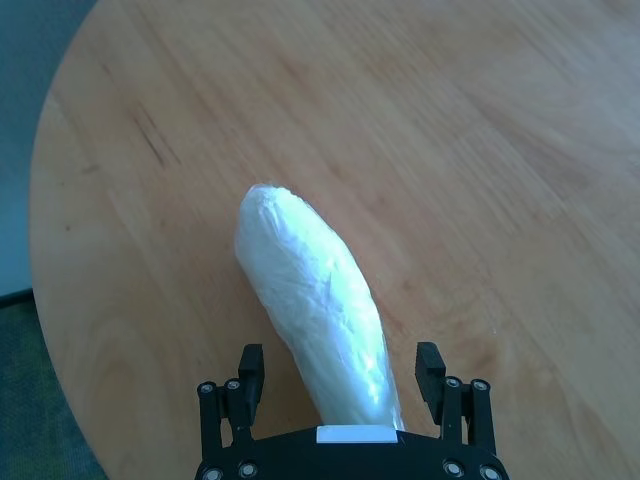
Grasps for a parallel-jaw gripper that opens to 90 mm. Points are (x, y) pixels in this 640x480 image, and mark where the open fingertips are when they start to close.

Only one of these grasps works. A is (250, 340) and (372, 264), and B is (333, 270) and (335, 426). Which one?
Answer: A

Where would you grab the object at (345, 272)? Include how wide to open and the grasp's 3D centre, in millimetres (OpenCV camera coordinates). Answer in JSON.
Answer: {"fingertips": [[252, 341], [375, 273]], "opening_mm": 67, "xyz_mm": [0, 29, 185]}

